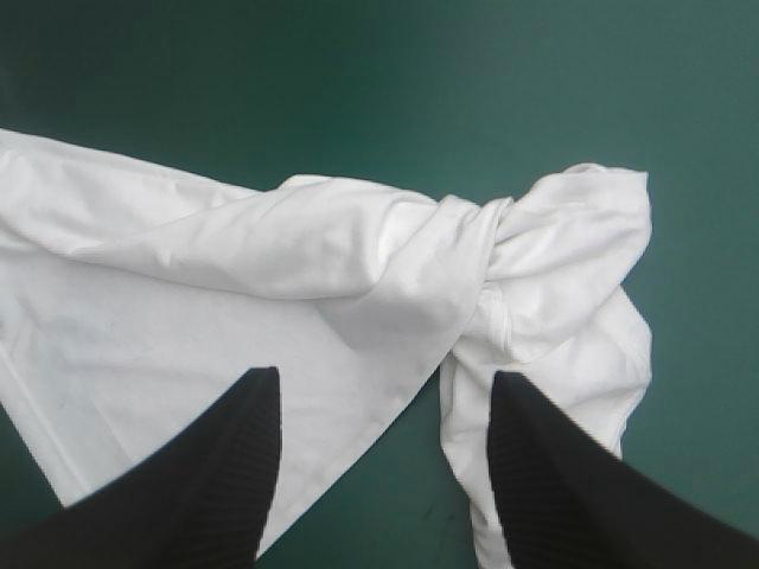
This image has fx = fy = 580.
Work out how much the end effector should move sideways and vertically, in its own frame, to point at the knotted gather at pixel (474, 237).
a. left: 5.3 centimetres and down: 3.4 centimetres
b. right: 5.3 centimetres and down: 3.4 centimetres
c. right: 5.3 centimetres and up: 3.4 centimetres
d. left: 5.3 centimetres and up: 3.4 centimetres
b
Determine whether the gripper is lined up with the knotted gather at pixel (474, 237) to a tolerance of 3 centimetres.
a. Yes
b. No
b
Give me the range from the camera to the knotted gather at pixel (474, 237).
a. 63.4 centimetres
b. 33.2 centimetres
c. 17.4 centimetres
b
